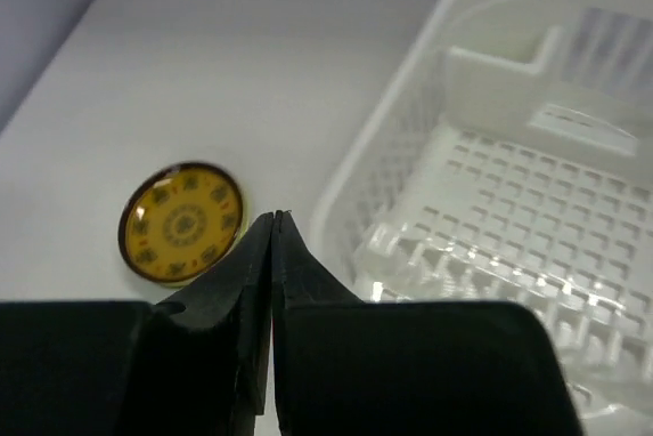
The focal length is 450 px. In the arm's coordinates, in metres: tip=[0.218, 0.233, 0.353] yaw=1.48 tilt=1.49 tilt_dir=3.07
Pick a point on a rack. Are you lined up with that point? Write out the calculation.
Rack: at (516, 198)
Where the gripper would land if it went straight down: (368, 386)
Gap right in the image ≈ 0.171 m
Gap up in the image ≈ 0.167 m
Image right, in the arm's axes = (cos(yaw), sin(yaw)) = (cos(1.48), sin(1.48)) = (0.091, 0.996)
Image up, in the arm's axes = (-sin(yaw), cos(yaw)) = (-0.996, 0.091)
Move = gap right · image right + gap up · image up = 0.171 · (0.091, 0.996) + 0.167 · (-0.996, 0.091) = (-0.151, 0.186) m
New position = tip + move = (0.218, 0.233) + (-0.151, 0.186) = (0.067, 0.419) m
Length of the move = √((-0.151)² + 0.186²) = 0.240 m
Lined up (within 0.02 m)? 0.240 ≥ 0.02, so no
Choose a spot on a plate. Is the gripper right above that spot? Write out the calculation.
Plate: at (181, 221)
Where the gripper would land if it went straight down: (368, 386)
Gap right in the image ≈ -0.189 m
Gap up in the image ≈ 0.174 m
Image right, in the arm's axes = (cos(yaw), sin(yaw)) = (cos(1.48), sin(1.48)) = (0.091, 0.996)
Image up, in the arm's axes = (-sin(yaw), cos(yaw)) = (-0.996, 0.091)
Move = gap right · image right + gap up · image up = -0.189 · (0.091, 0.996) + 0.174 · (-0.996, 0.091) = (-0.191, -0.172) m
New position = tip + move = (0.218, 0.233) + (-0.191, -0.172) = (0.027, 0.061) m
Length of the move = √((-0.191)² + (-0.172)²) = 0.257 m
Lined up (within 0.02 m)? 0.257 ≥ 0.02, so no
